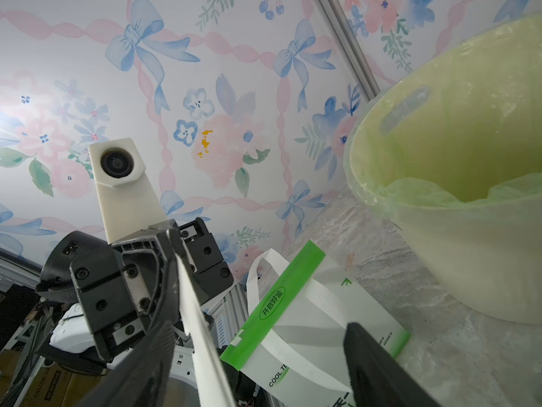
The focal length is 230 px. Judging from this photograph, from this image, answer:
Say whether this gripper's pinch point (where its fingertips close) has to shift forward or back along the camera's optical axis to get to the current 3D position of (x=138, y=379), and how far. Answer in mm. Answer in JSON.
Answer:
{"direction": "back", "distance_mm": 27}

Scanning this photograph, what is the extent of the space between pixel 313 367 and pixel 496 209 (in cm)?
24.4

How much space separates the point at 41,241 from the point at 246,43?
0.705 metres

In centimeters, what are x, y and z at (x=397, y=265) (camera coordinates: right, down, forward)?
(27.7, 12.6, 50.8)

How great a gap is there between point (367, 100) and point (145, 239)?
788mm

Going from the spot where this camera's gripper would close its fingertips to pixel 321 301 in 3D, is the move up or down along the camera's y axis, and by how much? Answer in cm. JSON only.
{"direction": "down", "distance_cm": 6.6}

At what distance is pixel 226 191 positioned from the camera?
2.248ft

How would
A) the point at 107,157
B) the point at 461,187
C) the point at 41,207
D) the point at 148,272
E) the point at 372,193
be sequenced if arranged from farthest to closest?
the point at 41,207 > the point at 461,187 > the point at 372,193 > the point at 107,157 > the point at 148,272

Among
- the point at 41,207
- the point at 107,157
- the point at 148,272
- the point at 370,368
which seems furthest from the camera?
the point at 41,207

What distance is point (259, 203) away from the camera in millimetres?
740

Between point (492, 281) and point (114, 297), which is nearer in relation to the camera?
point (114, 297)

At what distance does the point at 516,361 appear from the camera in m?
0.329

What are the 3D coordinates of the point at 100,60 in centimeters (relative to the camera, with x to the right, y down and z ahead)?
(-36.7, -28.6, 47.7)

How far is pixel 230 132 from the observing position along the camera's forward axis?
2.064 feet

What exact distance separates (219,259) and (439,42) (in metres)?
0.587

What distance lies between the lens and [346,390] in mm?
276

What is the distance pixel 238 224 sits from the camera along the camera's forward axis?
2.421ft

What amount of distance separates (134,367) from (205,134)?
59.7cm

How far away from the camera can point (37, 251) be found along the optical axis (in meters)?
0.572

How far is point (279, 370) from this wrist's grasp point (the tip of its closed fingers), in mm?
289

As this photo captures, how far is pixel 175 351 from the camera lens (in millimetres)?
459

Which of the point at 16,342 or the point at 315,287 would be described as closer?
the point at 315,287

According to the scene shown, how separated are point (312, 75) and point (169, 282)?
687 mm

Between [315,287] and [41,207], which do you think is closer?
[315,287]

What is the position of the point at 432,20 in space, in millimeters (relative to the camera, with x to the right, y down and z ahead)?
(313, -330, 451)

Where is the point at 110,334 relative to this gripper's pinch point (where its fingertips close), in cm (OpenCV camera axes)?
(-10.7, 3.3, 5.6)

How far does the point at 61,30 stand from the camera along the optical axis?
440 millimetres
